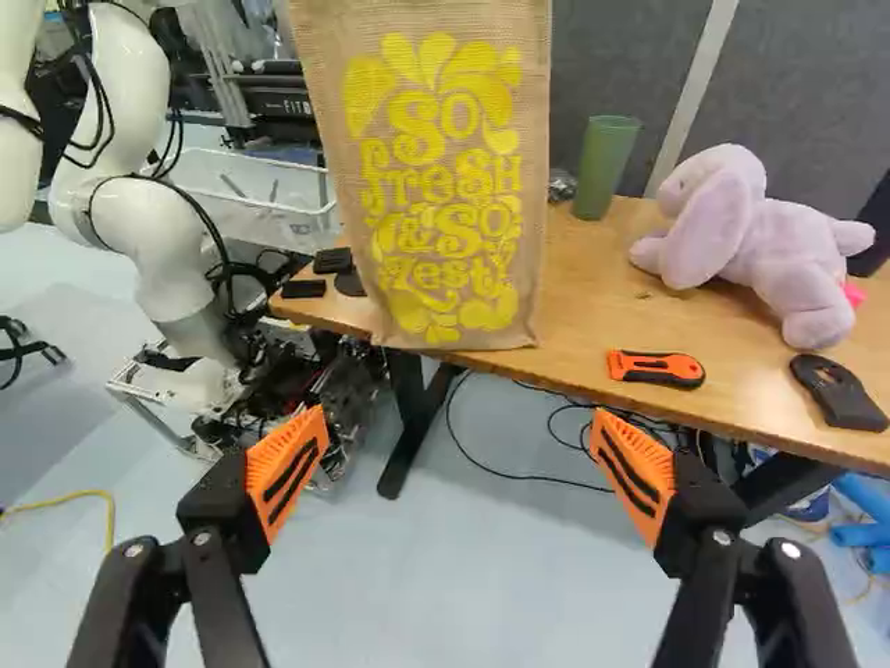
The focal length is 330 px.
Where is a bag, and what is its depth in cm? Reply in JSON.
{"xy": [438, 209], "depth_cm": 32.4}
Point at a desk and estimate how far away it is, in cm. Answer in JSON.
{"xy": [577, 320], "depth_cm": 47.5}
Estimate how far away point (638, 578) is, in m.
0.831
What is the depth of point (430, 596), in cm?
82.4
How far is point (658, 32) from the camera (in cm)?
65.2
